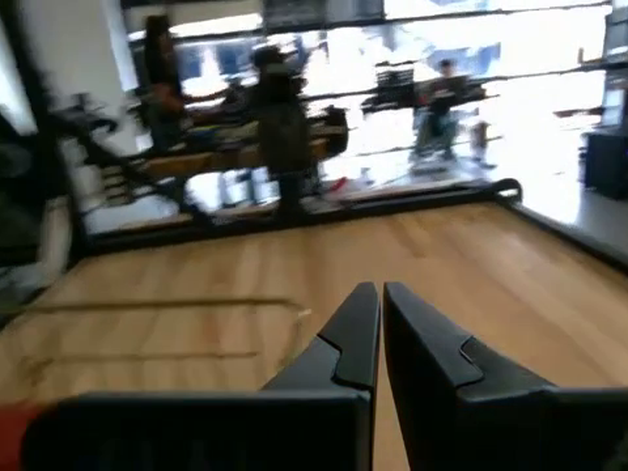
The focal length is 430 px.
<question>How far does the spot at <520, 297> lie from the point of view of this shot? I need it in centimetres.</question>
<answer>about 43.2 cm</answer>
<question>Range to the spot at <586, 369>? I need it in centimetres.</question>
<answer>about 32.4 cm</answer>
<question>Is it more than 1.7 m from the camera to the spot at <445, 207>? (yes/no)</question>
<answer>no</answer>
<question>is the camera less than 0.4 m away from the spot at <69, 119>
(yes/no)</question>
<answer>no</answer>
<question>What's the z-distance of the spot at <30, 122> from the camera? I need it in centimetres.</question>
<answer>about 66.6 cm</answer>
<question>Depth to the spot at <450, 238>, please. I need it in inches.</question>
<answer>about 23.3 in</answer>
